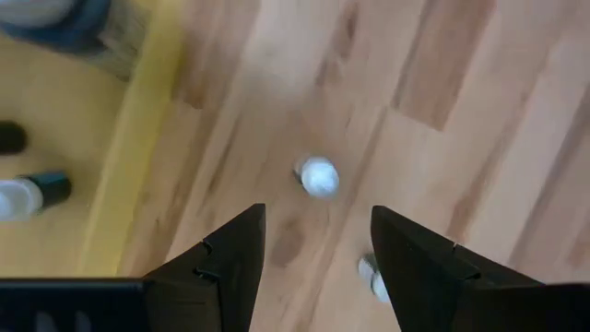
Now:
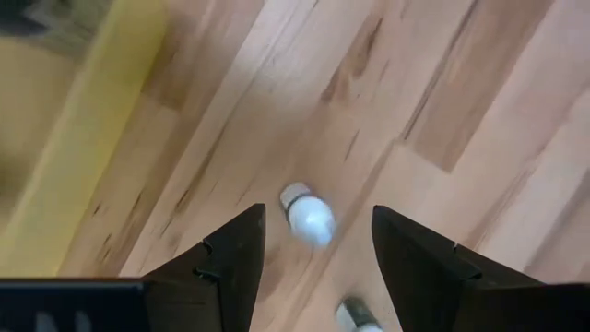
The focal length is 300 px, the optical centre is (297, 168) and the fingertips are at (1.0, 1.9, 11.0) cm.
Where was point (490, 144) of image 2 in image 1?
[475, 101]
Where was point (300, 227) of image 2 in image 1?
[314, 191]
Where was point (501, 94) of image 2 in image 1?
[476, 57]
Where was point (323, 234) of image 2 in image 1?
[336, 195]
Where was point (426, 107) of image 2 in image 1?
[409, 75]
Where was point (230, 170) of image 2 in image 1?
[248, 152]
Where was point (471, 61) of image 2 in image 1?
[443, 33]
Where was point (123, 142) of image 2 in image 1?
[160, 142]
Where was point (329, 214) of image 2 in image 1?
[339, 177]
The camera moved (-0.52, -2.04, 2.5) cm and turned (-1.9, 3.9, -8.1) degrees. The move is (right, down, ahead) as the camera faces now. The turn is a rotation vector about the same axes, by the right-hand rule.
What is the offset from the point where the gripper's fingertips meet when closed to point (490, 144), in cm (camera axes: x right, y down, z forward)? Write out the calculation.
Match in image 1: (475, 101)
Lens distortion: small
Without the rotation = (475, 101) rotated by (1.9, -3.9, 8.1) degrees = (457, 117)
Disparity in x = 457 − 490 = -33 px
Pixels from centre = 457 − 297 = 160 px
Depth = (focal length × move right − pixels from centre × move ahead) / disparity = (300 × (-0.52) − 160 × 2.5) / (-33) = (-156 − 400) / (-33) = -556 / (-33) = 16.8 cm
Right of the camera ≈ 11.0 cm
Down from the camera ≈ -1.4 cm
Offset = (right, down, depth) − fingertips = (11.0, -1.4, 16.8) − (1.0, 1.9, 11.0) = (10.0, -3.3, 5.8) cm
Is that point where the fingertips would close? no
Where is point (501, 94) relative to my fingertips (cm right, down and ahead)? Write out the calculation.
Match in image 1: (476, 57)
Lens distortion: small
Without the rotation = (476, 57) rotated by (1.9, -3.9, 8.1) degrees = (465, 74)
Disparity in x = 465 − 501 = -36 px
Pixels from centre = 465 − 297 = 168 px
Depth = (focal length × move right − pixels from centre × move ahead) / disparity = (300 × (-0.52) − 168 × 2.5) / (-36) = (-156 − 420) / (-36) = -576 / (-36) = 16.0 cm
Right of the camera = (x − centre x) × depth / focal length = (501 − 297) × 16.0 / 300 = 10.9 cm
Down from the camera = (y − centre y) × depth / focal length = (94 − 168) × 16.0 / 300 = -3.9 cm
Offset = (right, down, depth) − fingertips = (10.9, -3.9, 16.0) − (1.0, 1.9, 11.0) = (9.9, -5.8, 5.0) cm
Is that point where the fingertips would close? no
